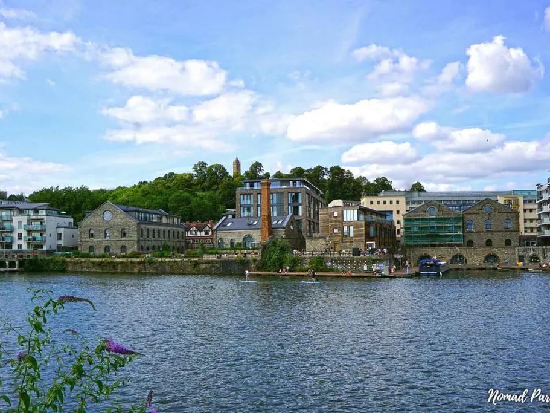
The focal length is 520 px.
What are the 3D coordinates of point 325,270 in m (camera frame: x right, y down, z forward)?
(7.66, 9.69, 78.76)

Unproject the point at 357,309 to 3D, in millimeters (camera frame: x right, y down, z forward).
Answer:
(6336, 7979, 40239)

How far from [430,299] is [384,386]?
2685 centimetres

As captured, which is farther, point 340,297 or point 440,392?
point 340,297

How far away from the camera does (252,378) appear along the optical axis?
2235 centimetres

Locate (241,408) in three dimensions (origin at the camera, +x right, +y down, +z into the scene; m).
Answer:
(-1.20, 7.30, 18.90)

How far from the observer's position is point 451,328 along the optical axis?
32365 mm

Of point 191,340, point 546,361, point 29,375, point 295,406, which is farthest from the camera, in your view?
point 191,340

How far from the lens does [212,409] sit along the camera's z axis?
1882 cm

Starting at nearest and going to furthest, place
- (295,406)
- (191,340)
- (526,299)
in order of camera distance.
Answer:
(295,406), (191,340), (526,299)

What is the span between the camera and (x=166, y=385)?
21.4m

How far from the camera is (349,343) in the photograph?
2850 centimetres

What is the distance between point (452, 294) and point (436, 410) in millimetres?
33741

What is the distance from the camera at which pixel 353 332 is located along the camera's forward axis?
103 ft

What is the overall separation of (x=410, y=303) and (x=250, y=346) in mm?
19912

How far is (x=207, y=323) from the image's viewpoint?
34.7 metres

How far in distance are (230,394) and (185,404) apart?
1900 millimetres

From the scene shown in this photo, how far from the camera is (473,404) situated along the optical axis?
18.9 m

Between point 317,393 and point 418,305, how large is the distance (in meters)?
24.1

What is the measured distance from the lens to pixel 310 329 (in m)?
32.6

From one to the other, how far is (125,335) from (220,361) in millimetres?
8492

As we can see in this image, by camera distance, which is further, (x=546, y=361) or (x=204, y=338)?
(x=204, y=338)

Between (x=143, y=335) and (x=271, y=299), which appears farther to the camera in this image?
(x=271, y=299)
